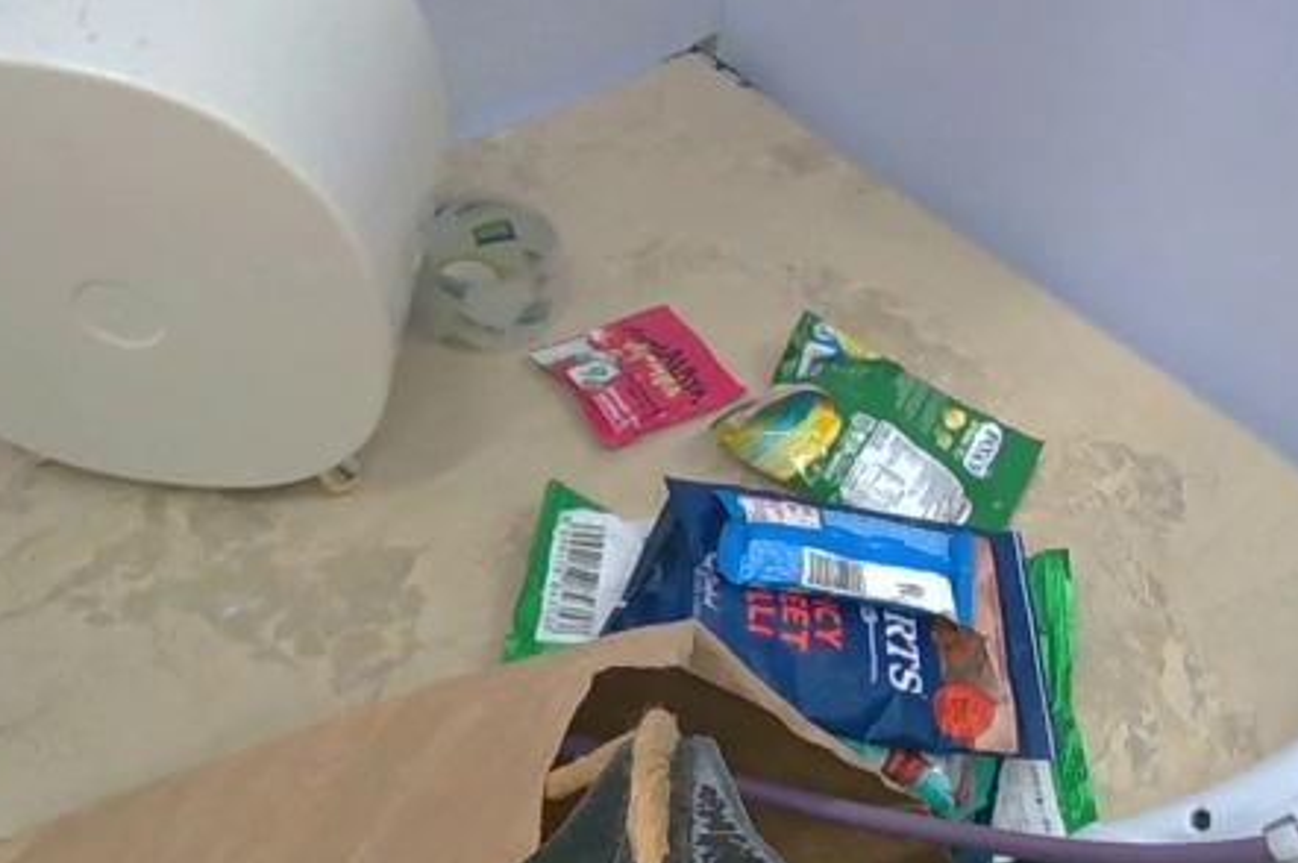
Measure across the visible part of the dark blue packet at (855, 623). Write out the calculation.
Physical size: about 19.8 cm
Endpoints: (631, 585), (1036, 654)
Size in pixels = sqrt((1036 - 631)^2 + (654 - 585)^2) = 411 px
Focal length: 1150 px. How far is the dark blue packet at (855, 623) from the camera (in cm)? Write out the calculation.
Distance = focal length * physical size / size in pixels = 1150 * 19.8 / 411 = 55.4 cm
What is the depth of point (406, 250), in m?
0.525
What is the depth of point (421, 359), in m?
0.676
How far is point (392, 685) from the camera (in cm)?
54.7
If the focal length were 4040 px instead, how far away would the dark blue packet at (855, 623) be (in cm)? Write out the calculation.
Distance = focal length * physical size / size in pixels = 4040 * 19.8 / 411 = 194.6 cm
